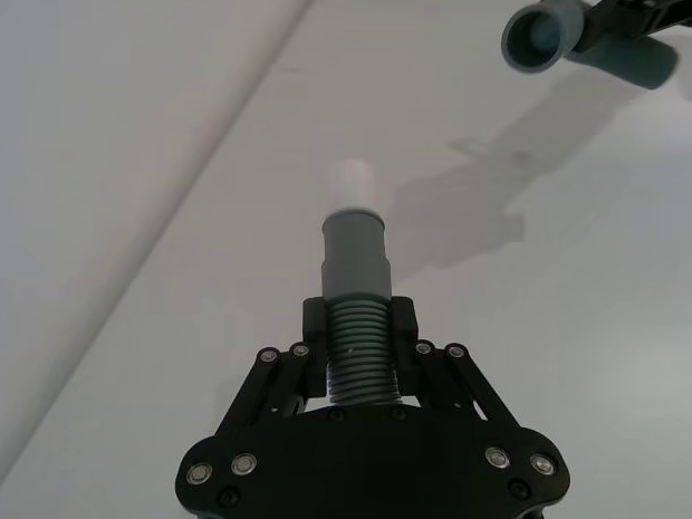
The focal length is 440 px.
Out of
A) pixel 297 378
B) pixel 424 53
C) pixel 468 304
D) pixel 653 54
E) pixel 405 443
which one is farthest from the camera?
pixel 424 53

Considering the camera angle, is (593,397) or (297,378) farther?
(593,397)

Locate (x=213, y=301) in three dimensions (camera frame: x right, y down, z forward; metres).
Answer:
(-0.096, 0.031, 0.318)

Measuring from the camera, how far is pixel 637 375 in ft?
0.91

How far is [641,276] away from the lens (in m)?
0.32

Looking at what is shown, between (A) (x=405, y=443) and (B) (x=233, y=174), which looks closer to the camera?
(A) (x=405, y=443)

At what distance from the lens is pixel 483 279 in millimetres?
325

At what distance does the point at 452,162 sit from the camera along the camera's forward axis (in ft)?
1.33

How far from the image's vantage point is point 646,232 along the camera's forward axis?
34.9cm

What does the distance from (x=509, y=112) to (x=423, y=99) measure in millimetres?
89

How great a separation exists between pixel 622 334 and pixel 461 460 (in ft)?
0.85

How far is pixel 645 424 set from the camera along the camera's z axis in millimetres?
258

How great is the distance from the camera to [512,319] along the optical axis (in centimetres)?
30.3

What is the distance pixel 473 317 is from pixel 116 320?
0.830 ft

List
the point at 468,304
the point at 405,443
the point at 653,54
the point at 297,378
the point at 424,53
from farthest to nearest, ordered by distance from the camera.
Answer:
the point at 424,53 → the point at 468,304 → the point at 653,54 → the point at 297,378 → the point at 405,443

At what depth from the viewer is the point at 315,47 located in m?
0.54

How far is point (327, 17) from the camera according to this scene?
1.943ft

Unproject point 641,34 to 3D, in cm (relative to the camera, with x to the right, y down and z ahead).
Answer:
(15.6, -11.9, 23.1)

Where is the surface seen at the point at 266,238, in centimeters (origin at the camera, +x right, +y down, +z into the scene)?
(-6.4, -1.7, 35.4)

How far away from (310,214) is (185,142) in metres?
0.15

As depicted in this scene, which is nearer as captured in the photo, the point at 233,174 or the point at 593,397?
the point at 593,397

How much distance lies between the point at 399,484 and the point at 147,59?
36.2 cm

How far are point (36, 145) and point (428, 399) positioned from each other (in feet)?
0.89
